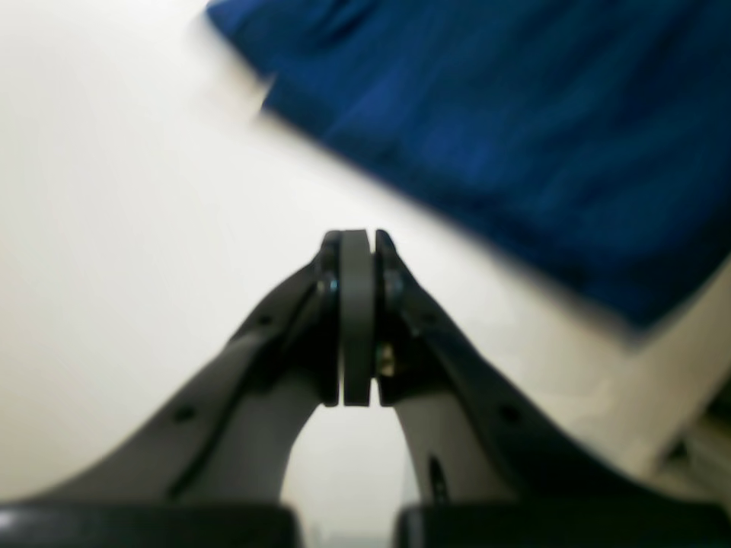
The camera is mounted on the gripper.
Compared to pixel (492, 422), how much farther from the lens is pixel (285, 390)? Roughly is fine. Answer in a sentence.
Answer:
Pixel (285, 390) is farther from the camera than pixel (492, 422) by 2 cm.
Depth reading at pixel (31, 253)? Roughly is fine. Answer in a sentence.
Answer:
The depth of pixel (31, 253) is 24 cm.
depth from camera for pixel (435, 418)
Roughly is fine. Answer in a sentence.
Answer:
The photo places pixel (435, 418) at a depth of 8 cm.
From where the camera is, is pixel (126, 192) the more distant one compared to pixel (23, 525)?
Answer:
Yes
